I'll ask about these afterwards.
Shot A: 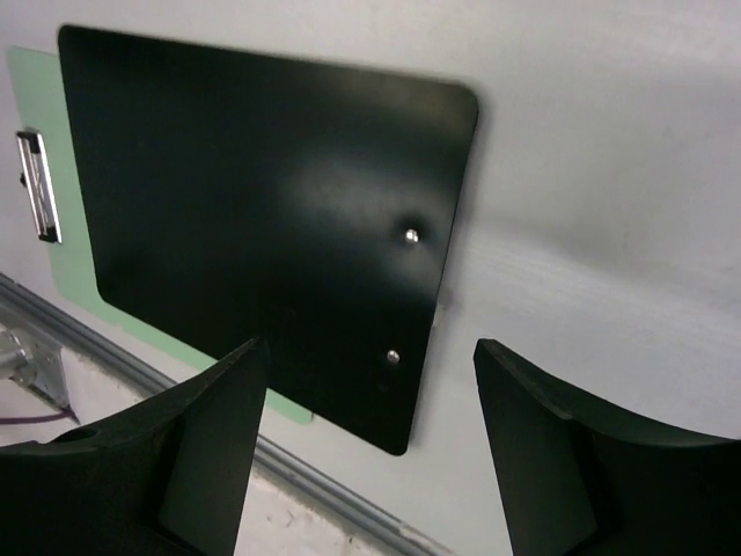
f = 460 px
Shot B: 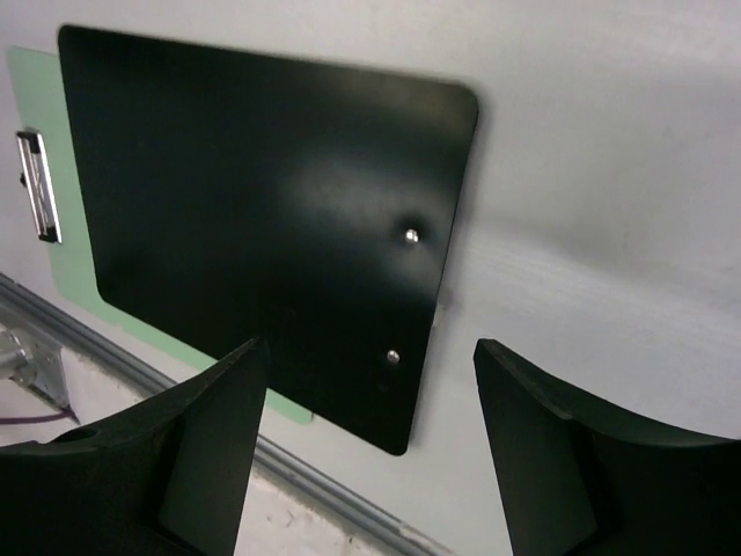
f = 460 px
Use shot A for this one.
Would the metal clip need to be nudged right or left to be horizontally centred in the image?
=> Right.
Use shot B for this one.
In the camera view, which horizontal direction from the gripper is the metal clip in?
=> Left.
